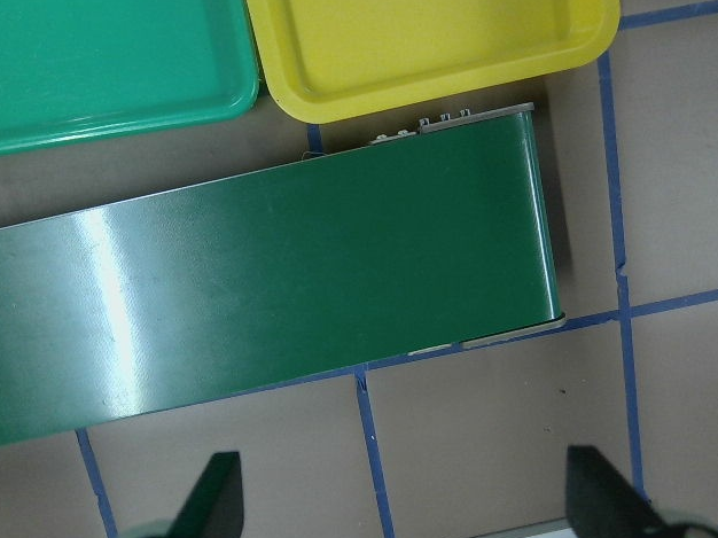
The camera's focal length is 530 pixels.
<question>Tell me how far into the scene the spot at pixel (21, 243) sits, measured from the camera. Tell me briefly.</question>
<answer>The depth of the spot at pixel (21, 243) is 0.359 meters.</answer>
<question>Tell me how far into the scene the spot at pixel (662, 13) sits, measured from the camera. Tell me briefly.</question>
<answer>The depth of the spot at pixel (662, 13) is 0.418 meters.</answer>
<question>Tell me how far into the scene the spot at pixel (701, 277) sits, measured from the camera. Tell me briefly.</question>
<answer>The depth of the spot at pixel (701, 277) is 0.463 meters.</answer>
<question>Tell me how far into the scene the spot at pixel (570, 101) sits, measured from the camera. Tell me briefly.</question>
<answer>The depth of the spot at pixel (570, 101) is 0.427 meters.</answer>
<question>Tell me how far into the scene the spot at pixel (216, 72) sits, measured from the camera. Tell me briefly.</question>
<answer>The depth of the spot at pixel (216, 72) is 0.407 meters.</answer>
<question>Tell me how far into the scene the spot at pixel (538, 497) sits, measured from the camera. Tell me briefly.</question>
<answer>The depth of the spot at pixel (538, 497) is 0.497 meters.</answer>
